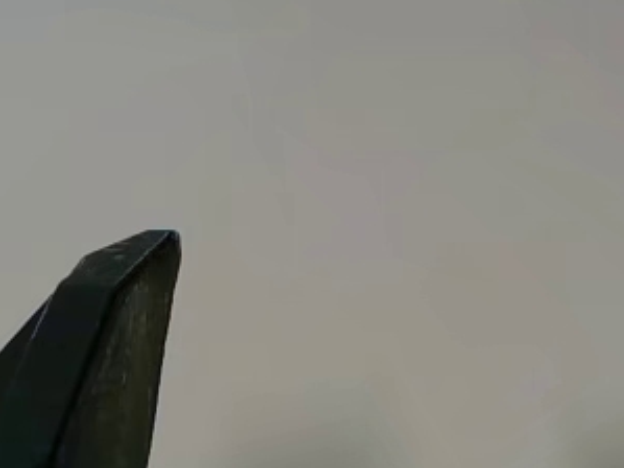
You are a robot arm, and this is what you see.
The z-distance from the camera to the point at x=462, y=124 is 11.9 inches.
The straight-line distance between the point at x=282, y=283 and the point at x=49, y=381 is 6.0 inches.
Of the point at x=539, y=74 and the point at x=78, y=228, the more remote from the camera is the point at x=539, y=74.
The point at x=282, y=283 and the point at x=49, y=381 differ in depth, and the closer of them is the point at x=49, y=381.
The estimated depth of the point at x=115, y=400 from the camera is 3.9 inches.
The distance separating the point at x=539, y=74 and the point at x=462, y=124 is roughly 2.2 inches.
